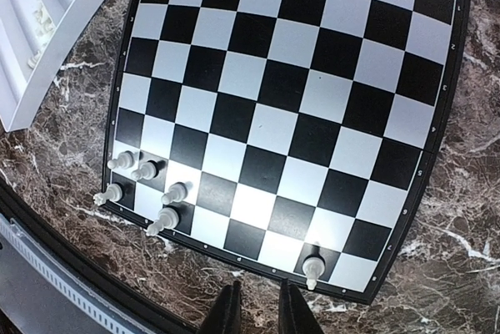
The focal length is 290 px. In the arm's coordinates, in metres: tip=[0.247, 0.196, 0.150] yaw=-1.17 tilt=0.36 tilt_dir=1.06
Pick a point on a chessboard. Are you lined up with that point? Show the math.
Chessboard: pixel (286, 78)
Spot straight below the gripper: (297, 194)
Gap right in the picture ≈ -0.008 m
Gap up in the picture ≈ 0.085 m
Picture right, in the arm's axes = (cos(yaw), sin(yaw)) = (cos(-1.17), sin(-1.17)) = (0.390, -0.921)
Picture up, in the arm's axes = (-sin(yaw), cos(yaw)) = (0.921, 0.390)
Move = gap right × picture right + gap up × picture up = -0.008 × (0.390, -0.921) + 0.085 × (0.921, 0.390) = (0.075, 0.041) m
Target = tip + move = (0.247, 0.196) + (0.075, 0.041) = (0.322, 0.237) m
Length of the move = √(0.075² + 0.041²) = 0.085 m
Lined up (within 0.02 m)? 0.085 ≥ 0.02, so no
